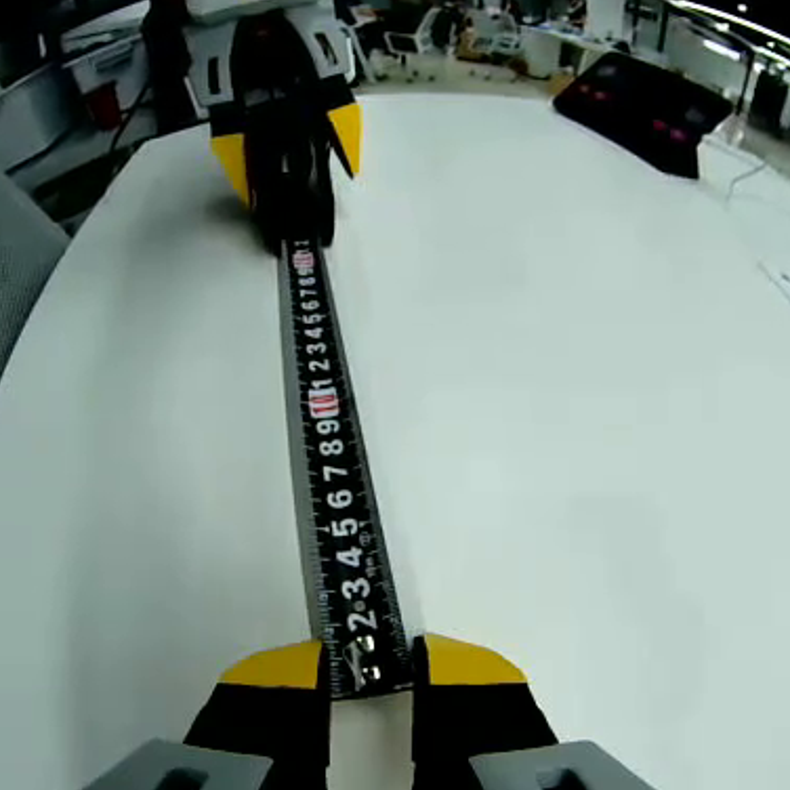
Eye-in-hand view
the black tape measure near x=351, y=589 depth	12 cm
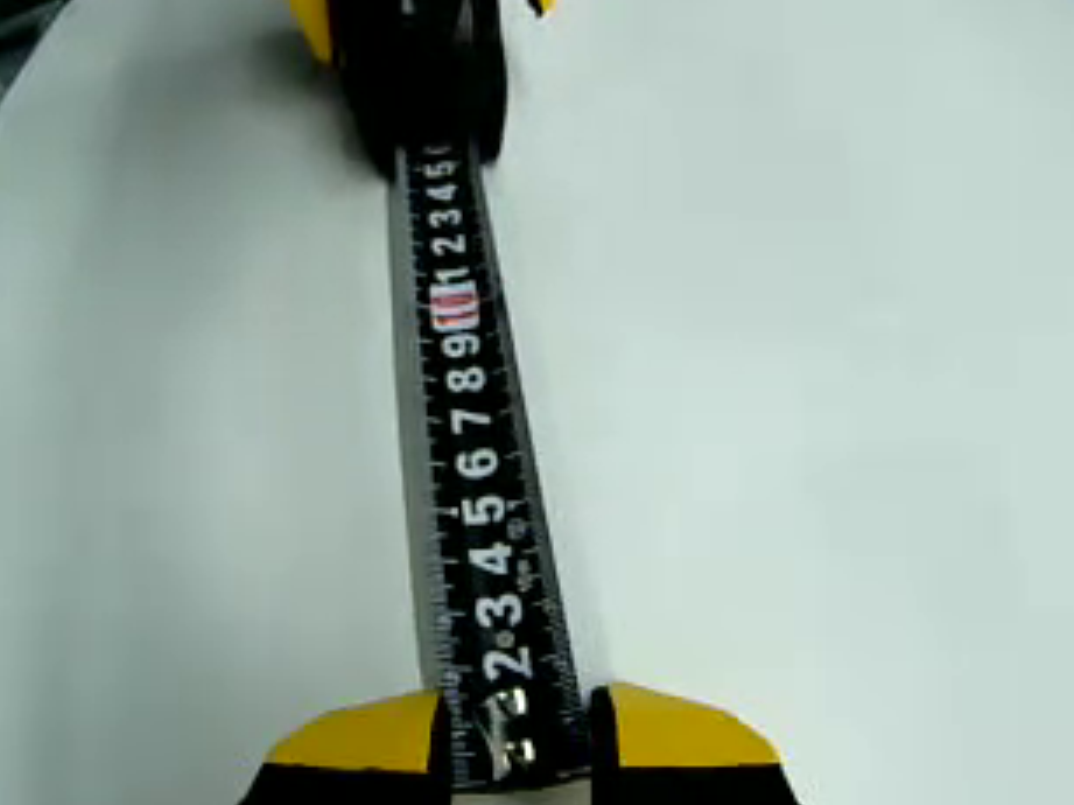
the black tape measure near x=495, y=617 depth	12 cm
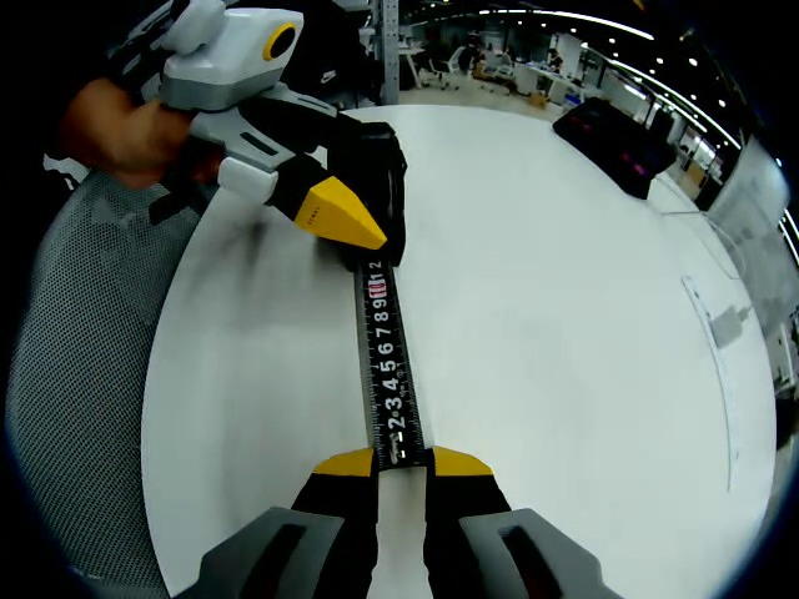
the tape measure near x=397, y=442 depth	10 cm
